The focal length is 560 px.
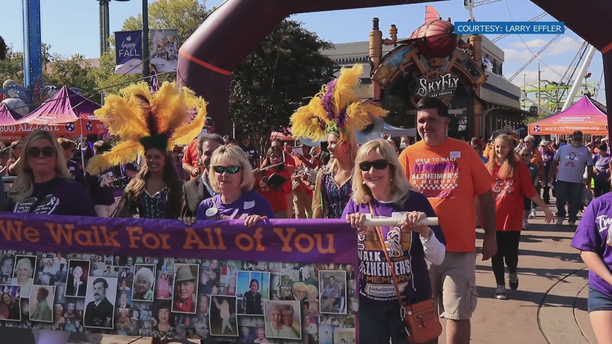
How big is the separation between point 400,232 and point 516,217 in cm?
359

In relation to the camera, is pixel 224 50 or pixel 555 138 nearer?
pixel 224 50

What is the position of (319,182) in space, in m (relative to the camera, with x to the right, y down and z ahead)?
(0.10, 0.08, 4.41)

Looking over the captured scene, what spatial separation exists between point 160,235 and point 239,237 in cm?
50

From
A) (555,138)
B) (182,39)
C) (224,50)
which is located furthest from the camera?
(555,138)

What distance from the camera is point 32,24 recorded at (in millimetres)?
23875

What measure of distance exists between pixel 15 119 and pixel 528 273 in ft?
48.4

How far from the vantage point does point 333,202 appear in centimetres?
421

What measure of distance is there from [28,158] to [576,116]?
50.1ft

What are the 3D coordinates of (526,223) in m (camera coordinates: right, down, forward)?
(4.13, 0.97, 10.50)

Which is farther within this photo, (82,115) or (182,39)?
(182,39)

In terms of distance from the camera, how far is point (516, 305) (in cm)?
559

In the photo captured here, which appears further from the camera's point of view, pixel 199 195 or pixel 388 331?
pixel 199 195

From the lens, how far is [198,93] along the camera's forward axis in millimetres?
8594

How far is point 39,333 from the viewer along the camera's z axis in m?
3.42

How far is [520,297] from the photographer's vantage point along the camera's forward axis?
5.88 metres

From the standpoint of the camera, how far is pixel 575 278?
6.63 metres

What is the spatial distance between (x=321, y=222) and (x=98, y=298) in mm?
1425

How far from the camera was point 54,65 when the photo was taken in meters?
49.2

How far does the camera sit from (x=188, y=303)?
126 inches

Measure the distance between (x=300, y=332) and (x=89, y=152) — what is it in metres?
10.4

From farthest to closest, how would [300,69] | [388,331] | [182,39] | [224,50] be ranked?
1. [182,39]
2. [300,69]
3. [224,50]
4. [388,331]

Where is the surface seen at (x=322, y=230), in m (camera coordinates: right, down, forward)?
(0.09, 0.32, 3.04)
